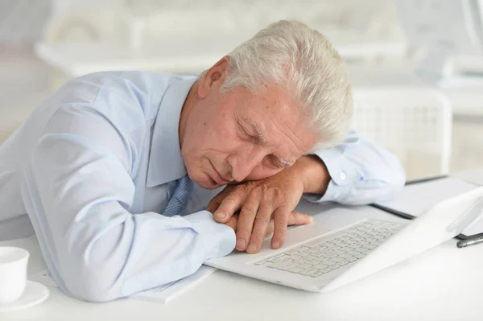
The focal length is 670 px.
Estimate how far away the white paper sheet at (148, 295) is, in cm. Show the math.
Edges: (29, 277), (212, 272)
True span ≈ 30.1 cm
Span in pixels = √((212 − 29)² + (277 − 272)²) = 183 px
Depth = focal length × true span ÷ span in pixels = 670 × 30.1 ÷ 183 = 110.2 cm
